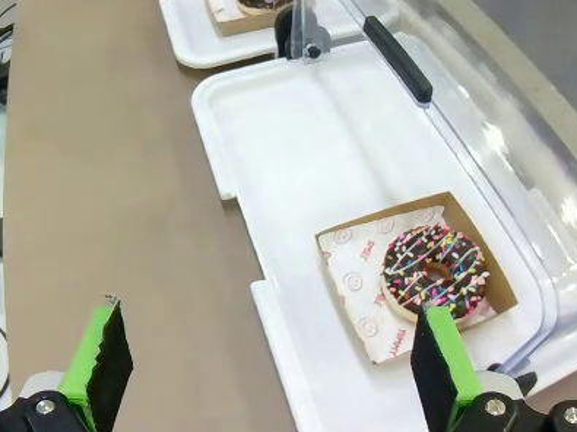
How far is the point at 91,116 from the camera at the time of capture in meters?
0.616

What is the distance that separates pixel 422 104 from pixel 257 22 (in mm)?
402

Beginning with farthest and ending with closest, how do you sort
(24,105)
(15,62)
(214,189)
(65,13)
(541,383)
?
(65,13)
(15,62)
(24,105)
(214,189)
(541,383)

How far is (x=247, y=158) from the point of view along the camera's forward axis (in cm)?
55.8

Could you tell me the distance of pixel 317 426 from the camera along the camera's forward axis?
0.387 m

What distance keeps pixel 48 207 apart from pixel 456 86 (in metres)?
0.431

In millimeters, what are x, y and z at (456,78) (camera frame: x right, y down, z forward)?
(122, -97, 359)

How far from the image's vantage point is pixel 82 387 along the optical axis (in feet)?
0.326

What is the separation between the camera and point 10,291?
48.0 centimetres

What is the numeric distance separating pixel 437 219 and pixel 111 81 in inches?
17.51

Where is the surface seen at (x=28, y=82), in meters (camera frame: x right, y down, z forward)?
(-0.362, -0.183, 0.661)

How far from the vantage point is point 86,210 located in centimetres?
53.6

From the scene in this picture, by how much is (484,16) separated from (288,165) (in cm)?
199.7

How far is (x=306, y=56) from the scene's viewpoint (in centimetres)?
60.3

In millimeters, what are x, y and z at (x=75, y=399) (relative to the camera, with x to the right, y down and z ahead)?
(-42, 38, 97)

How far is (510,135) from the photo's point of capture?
1.102 ft

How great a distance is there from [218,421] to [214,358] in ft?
0.185

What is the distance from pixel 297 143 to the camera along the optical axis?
1.862 ft

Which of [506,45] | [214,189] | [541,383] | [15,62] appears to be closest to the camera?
[541,383]

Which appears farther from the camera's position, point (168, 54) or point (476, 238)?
point (168, 54)

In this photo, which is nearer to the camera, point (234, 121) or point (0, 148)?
point (234, 121)

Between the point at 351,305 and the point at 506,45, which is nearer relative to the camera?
the point at 351,305

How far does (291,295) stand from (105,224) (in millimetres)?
208
